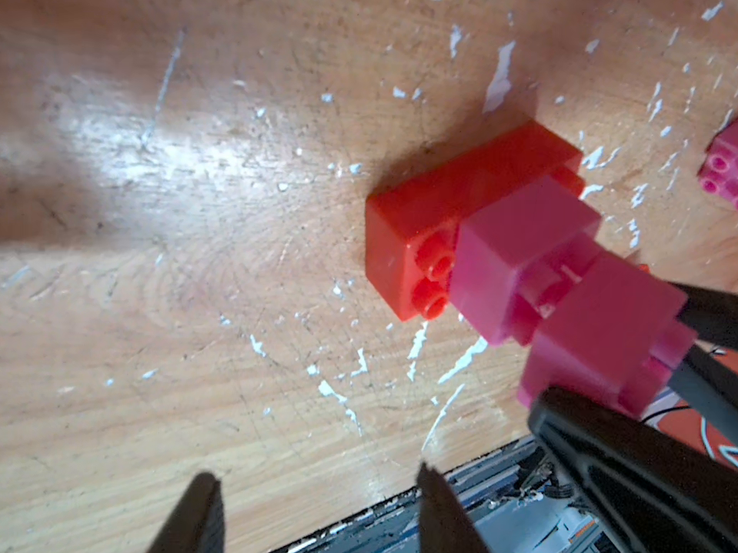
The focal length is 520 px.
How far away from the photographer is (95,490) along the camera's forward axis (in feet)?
0.491

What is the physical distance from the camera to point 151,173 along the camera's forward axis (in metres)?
0.096

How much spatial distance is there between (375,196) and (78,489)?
0.113 meters

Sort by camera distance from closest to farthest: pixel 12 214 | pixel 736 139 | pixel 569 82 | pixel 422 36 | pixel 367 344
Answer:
pixel 12 214 → pixel 422 36 → pixel 569 82 → pixel 367 344 → pixel 736 139

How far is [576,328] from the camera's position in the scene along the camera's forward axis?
13.3 cm

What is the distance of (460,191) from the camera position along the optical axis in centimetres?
14.1

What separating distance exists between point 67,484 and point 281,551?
0.534ft

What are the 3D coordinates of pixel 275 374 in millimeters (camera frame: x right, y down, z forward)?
(-30, 28, 166)

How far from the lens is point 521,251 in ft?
0.431

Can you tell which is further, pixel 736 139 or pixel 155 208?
pixel 736 139

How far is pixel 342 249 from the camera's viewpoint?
0.146 meters

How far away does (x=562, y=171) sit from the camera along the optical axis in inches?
6.03

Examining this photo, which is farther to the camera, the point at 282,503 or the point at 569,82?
the point at 282,503

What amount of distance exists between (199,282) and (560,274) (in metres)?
0.090

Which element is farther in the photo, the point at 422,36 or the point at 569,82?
the point at 569,82

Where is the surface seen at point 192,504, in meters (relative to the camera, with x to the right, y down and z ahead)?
(-0.029, 0.034, 0.086)

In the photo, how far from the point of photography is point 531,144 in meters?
0.154

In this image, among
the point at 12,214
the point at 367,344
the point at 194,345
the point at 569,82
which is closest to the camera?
the point at 12,214

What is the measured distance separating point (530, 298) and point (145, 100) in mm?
101

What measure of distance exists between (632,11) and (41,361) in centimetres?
18.2

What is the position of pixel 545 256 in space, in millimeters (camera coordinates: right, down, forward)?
(43, -6, 134)

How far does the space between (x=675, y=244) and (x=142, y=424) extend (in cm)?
30.9

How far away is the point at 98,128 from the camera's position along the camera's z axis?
84 millimetres
